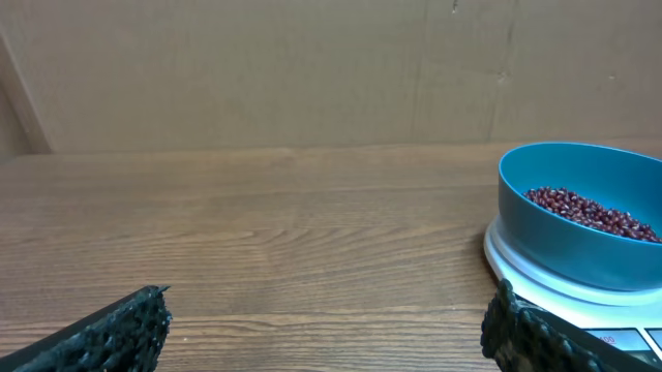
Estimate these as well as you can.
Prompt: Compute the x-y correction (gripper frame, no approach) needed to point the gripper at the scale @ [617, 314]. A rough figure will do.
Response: right: 9 inches, then down: 5 inches

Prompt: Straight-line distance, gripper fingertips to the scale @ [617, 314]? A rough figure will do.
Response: approximately 11 inches

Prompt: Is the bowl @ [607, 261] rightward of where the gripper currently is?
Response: yes

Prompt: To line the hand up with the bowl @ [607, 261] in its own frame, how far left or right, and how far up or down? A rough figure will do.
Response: right: 8 inches, then down: 3 inches

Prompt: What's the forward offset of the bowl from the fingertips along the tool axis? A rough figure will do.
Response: approximately 5 inches

